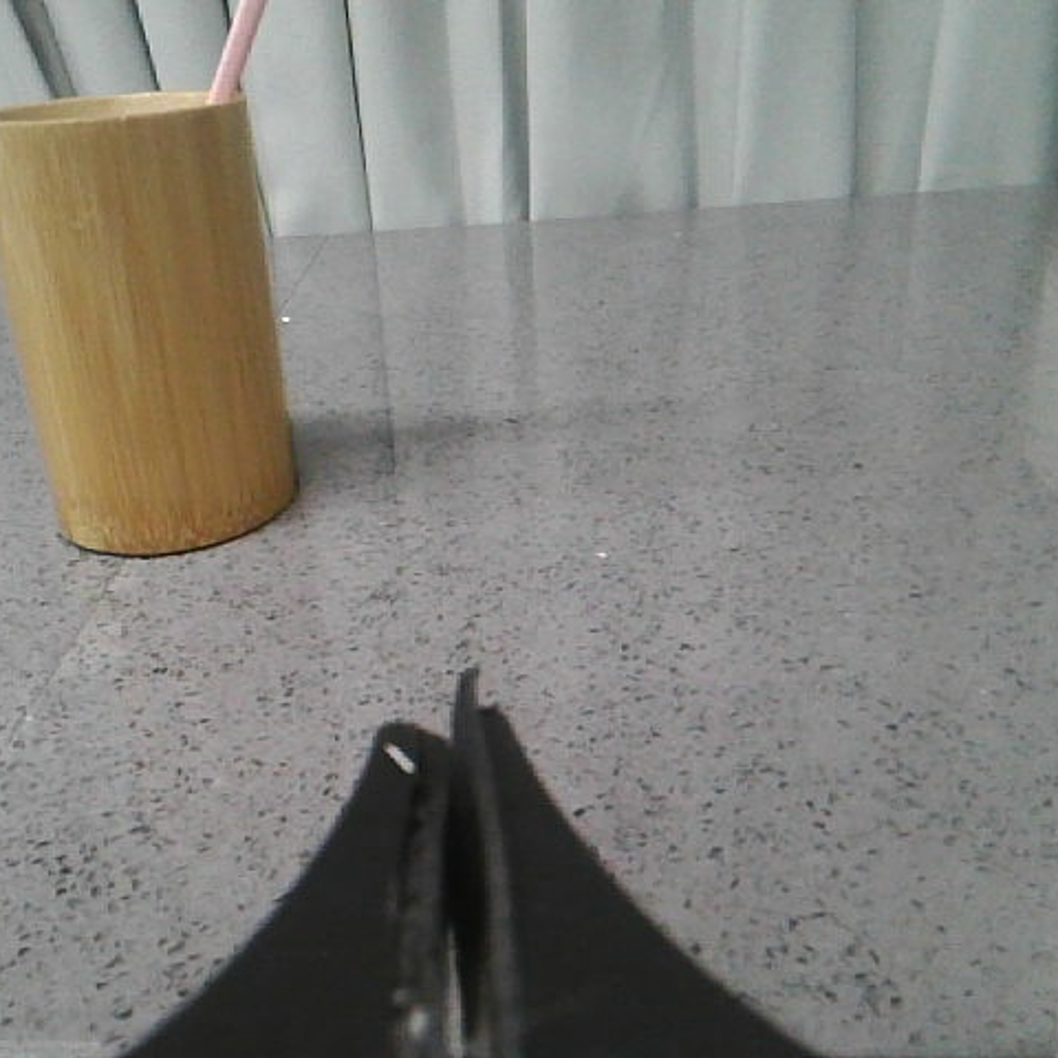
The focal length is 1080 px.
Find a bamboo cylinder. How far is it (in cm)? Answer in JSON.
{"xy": [120, 208], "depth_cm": 29.5}
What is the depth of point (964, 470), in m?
0.35
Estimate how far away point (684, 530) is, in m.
0.33
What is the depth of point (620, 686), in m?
0.26
